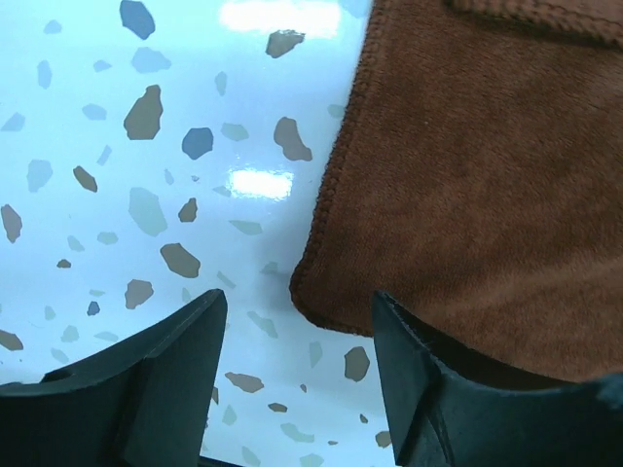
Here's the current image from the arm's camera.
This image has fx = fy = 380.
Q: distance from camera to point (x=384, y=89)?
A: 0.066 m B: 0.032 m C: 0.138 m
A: C
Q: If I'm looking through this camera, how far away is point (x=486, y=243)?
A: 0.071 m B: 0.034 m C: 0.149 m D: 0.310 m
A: C
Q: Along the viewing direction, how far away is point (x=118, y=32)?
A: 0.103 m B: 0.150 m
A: B
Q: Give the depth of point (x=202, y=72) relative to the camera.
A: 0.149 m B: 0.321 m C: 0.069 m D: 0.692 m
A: A
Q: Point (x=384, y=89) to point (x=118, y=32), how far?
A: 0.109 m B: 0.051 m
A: A
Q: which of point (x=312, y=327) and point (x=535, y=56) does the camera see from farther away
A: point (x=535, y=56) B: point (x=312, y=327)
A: B
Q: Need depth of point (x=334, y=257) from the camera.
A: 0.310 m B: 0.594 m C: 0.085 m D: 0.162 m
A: D
